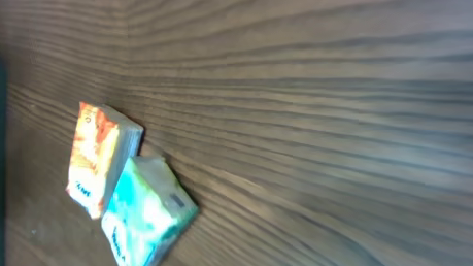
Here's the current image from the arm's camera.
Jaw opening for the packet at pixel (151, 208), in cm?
5.2 centimetres.
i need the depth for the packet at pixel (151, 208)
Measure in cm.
19.8 centimetres.
